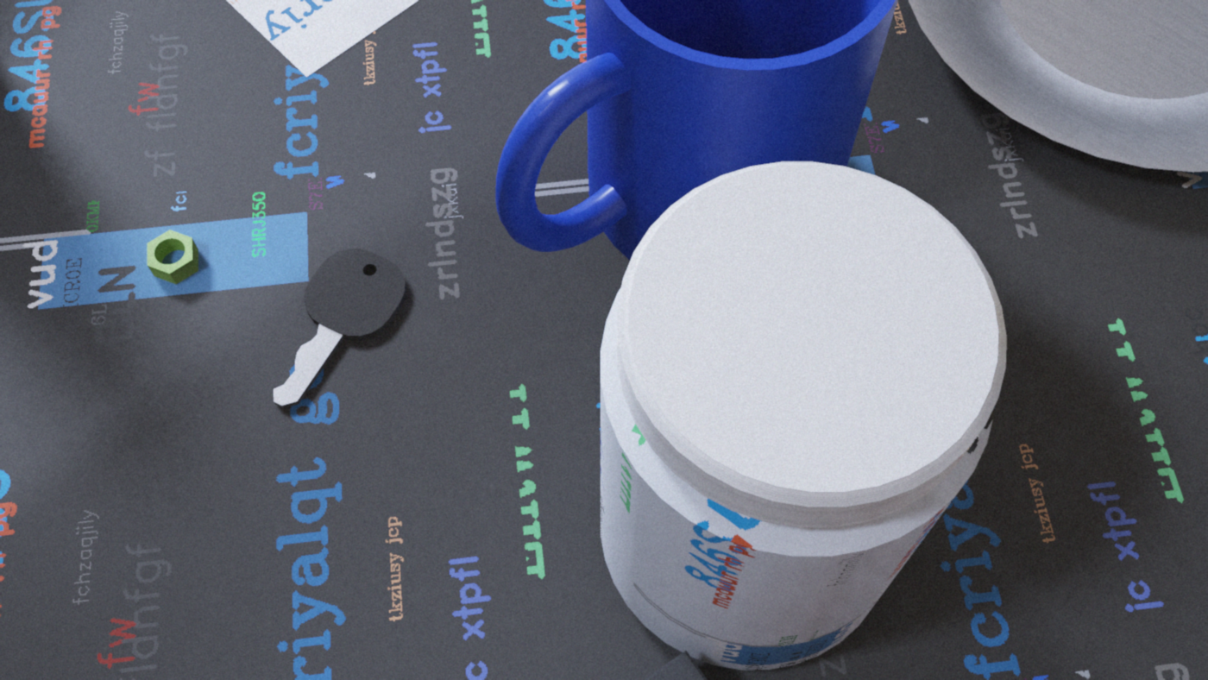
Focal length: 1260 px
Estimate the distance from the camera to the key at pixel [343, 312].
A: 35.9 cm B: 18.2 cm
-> A
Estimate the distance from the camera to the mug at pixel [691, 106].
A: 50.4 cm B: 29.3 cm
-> B
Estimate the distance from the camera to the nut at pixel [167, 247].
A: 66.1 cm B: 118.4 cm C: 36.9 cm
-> C
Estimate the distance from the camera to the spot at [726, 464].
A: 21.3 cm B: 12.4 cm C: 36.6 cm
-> A
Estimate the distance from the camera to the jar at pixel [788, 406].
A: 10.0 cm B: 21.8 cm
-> B
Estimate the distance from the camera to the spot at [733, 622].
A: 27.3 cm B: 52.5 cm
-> A
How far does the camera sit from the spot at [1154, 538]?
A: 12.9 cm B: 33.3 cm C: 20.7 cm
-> B
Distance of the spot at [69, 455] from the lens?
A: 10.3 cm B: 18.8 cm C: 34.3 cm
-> C
